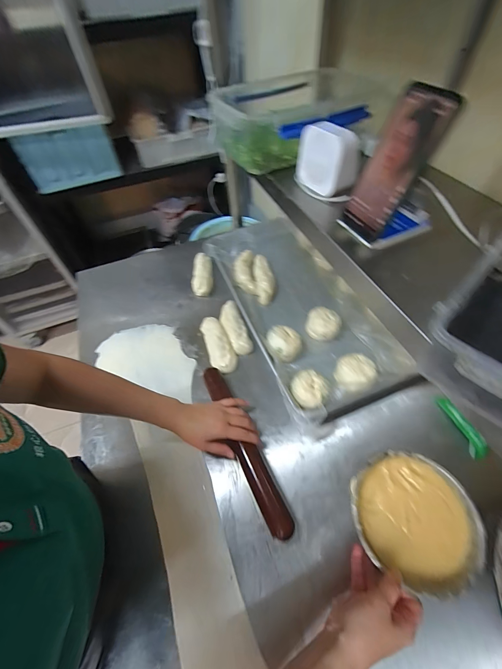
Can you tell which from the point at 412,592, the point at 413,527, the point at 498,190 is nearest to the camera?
the point at 412,592

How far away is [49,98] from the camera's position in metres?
1.162

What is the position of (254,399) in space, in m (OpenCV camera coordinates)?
(0.007, 0.134, 0.590)

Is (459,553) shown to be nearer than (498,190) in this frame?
Yes

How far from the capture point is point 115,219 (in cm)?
208.5

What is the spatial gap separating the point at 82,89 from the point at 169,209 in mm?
960

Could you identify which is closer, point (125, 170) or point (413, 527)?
point (413, 527)

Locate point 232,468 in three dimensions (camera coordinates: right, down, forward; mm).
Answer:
(-33, 240, 513)

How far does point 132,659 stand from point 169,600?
7.3 centimetres

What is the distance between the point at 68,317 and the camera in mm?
1700

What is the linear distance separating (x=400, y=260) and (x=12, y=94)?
1667mm

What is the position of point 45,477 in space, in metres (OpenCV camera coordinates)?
(-0.184, 0.128, 0.256)

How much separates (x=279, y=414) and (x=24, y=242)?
60.68 inches

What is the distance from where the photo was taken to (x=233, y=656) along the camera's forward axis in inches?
14.64

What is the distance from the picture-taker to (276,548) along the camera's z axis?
0.445 m

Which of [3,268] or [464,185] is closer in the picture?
[464,185]

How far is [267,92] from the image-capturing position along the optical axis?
24.76 inches

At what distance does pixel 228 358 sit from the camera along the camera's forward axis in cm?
62.9

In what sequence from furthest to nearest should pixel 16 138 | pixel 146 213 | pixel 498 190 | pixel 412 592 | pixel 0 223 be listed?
pixel 146 213 → pixel 0 223 → pixel 16 138 → pixel 498 190 → pixel 412 592

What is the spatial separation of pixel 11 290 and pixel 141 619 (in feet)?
5.637

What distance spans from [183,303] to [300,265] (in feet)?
1.149

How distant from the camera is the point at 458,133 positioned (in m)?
0.448

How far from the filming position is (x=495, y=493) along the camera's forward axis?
503 mm
